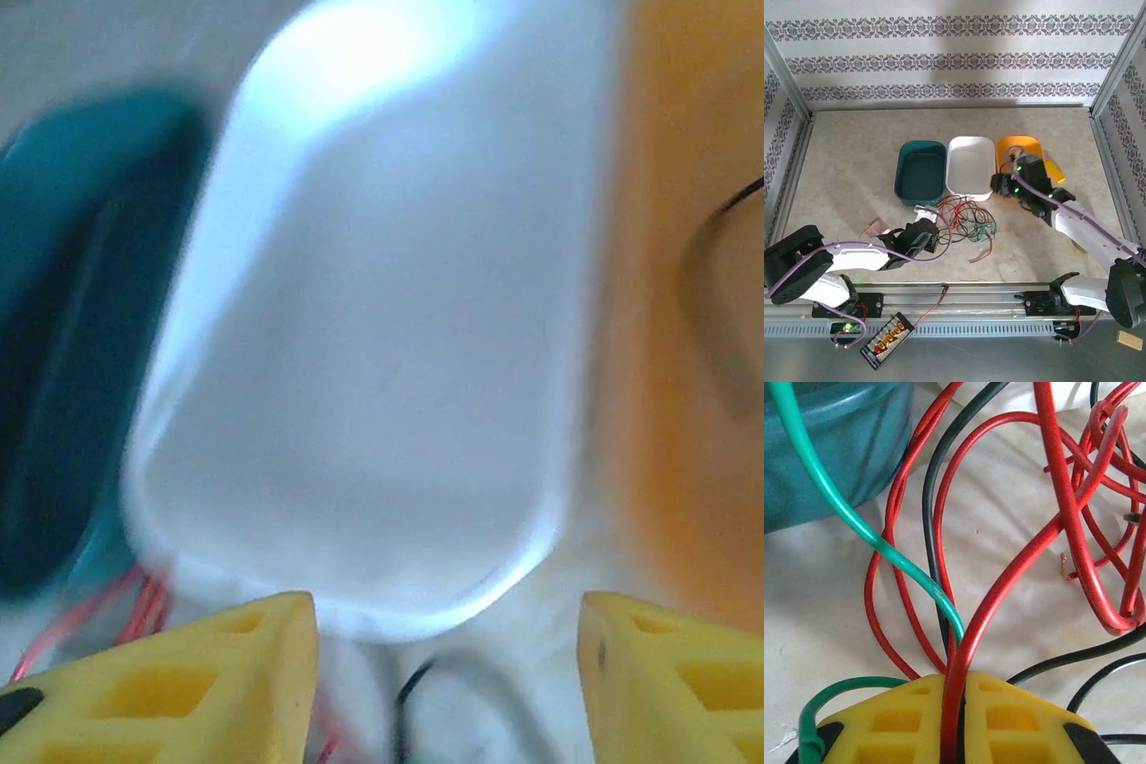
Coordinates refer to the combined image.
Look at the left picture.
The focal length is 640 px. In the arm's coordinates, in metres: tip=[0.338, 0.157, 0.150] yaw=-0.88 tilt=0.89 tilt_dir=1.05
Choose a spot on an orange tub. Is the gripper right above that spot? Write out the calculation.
Orange tub: at (670, 187)
Spot straight below the gripper: (609, 621)
Error right in the image ≈ 0.040 m
Error up in the image ≈ 0.158 m
Image right, in the arm's axes = (cos(yaw), sin(yaw)) = (cos(-0.88), sin(-0.88)) = (0.637, -0.771)
Image up, in the arm's axes = (-sin(yaw), cos(yaw)) = (0.771, 0.637)
Move = error right × image right + error up × image up = 0.040 × (0.637, -0.771) + 0.158 × (0.771, 0.637) = (0.147, 0.070) m
New position = tip + move = (0.338, 0.157) + (0.147, 0.070) = (0.485, 0.227) m
Distance to move = √(0.147² + 0.070²) = 0.163 m
Lined up (within 0.02 m)? 0.163 ≥ 0.02, so no
